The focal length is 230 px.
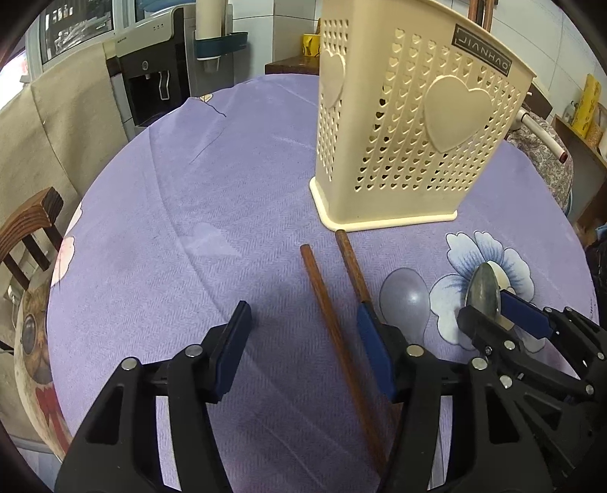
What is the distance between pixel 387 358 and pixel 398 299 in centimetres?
6.8

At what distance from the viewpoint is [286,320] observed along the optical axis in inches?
4.90

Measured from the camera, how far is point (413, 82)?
0.079 m

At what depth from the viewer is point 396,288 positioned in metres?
0.138

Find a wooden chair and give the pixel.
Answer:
(27,235)

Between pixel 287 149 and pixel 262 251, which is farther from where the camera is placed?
pixel 287 149

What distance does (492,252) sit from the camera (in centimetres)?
16.2

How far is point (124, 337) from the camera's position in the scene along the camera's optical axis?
0.347 feet

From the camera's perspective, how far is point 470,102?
0.086 m

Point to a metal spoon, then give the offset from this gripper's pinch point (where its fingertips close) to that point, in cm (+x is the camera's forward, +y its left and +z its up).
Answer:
(484,294), offset (-1.5, -11.7, 0.3)

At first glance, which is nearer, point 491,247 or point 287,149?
point 491,247

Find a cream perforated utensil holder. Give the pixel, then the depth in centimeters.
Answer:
[410, 125], 10.1 centimeters

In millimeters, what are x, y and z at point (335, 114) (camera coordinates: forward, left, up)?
(111, -17, 71)

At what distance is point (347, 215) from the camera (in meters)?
0.157

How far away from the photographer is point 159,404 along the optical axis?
3.41 inches

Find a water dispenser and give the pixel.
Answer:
(155, 64)

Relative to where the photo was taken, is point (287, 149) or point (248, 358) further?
point (287, 149)

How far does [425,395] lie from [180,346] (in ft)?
0.397

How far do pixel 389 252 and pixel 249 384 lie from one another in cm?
12.3

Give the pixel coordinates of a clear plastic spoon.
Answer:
(406,299)

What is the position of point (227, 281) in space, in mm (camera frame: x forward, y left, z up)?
(136, 46, -22)

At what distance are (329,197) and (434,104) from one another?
91 mm
